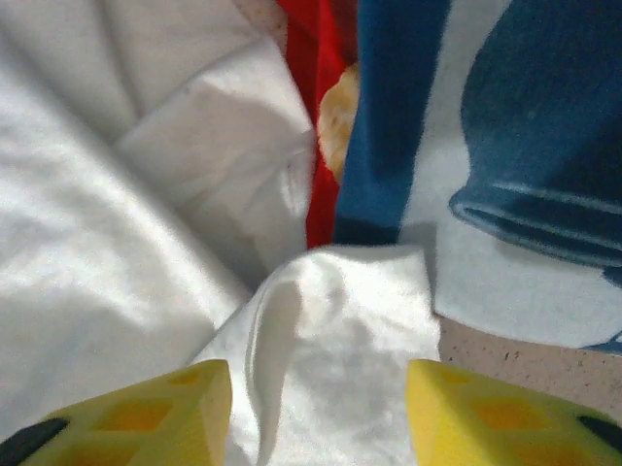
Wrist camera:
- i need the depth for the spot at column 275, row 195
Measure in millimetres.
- 184 millimeters.
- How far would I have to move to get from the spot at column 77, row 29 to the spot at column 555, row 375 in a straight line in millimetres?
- 307 millimeters.
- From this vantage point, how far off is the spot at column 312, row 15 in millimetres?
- 147 millimeters.
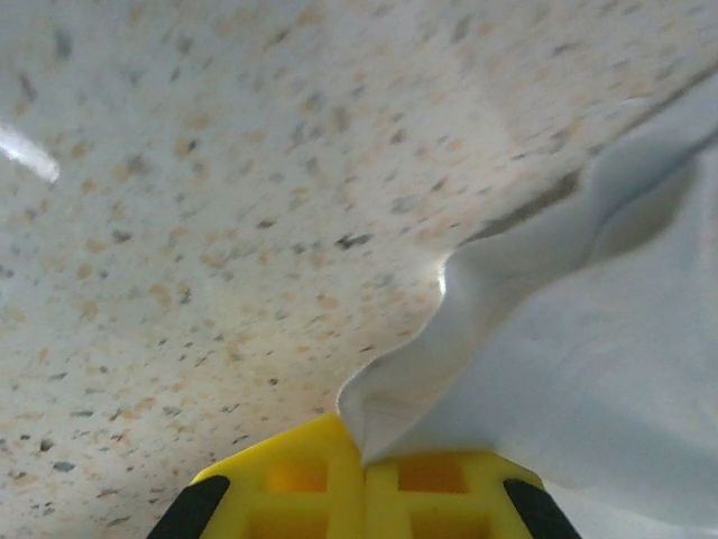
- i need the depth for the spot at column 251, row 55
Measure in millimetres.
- 62 millimeters.
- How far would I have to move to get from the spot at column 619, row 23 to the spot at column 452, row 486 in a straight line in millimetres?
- 83 millimeters.
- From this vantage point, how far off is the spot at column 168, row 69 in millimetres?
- 61 millimeters.
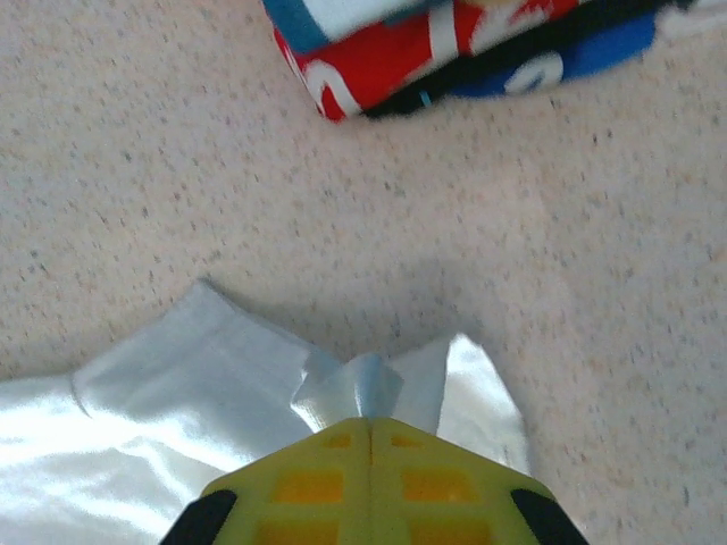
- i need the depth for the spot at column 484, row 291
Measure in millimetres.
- 214 millimeters.
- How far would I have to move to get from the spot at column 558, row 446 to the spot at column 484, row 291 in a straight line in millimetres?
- 82 millimeters.
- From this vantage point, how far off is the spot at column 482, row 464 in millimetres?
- 71 millimeters.
